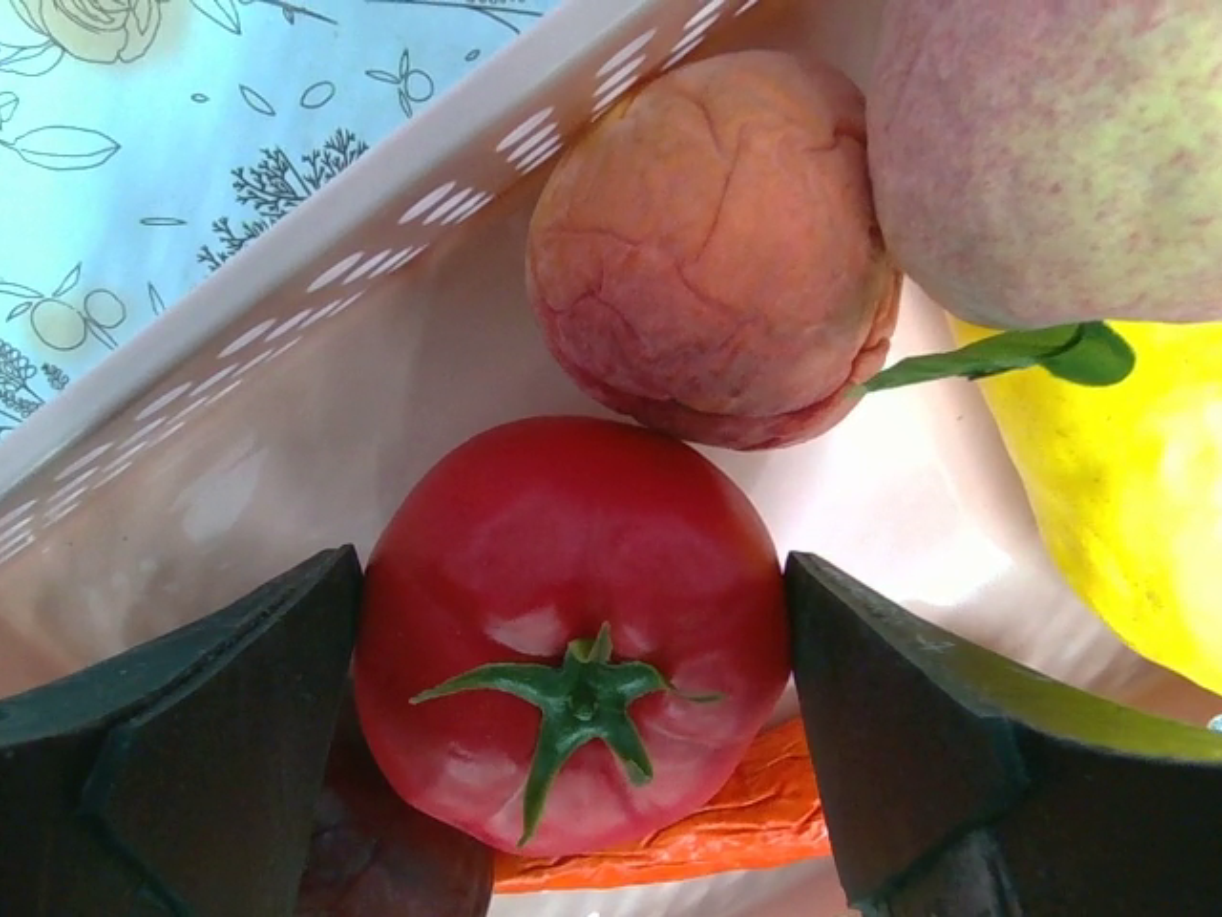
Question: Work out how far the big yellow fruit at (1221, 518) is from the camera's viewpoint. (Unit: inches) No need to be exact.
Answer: 5 in.

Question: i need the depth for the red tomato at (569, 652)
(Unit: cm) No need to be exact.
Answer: 12 cm.

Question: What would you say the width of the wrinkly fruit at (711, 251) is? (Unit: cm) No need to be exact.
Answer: 5 cm.

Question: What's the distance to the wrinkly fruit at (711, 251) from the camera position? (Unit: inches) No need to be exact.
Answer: 4 in.

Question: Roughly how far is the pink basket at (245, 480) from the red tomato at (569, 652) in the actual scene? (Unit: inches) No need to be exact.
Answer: 4 in.

